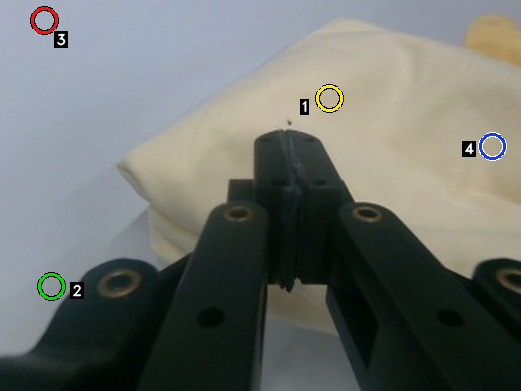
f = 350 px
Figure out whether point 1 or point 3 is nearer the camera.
point 1
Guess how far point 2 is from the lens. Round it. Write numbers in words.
fourteen centimetres
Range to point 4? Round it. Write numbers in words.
fourteen centimetres
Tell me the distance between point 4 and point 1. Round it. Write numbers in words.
seven centimetres
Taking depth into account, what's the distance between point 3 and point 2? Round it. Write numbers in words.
sixteen centimetres
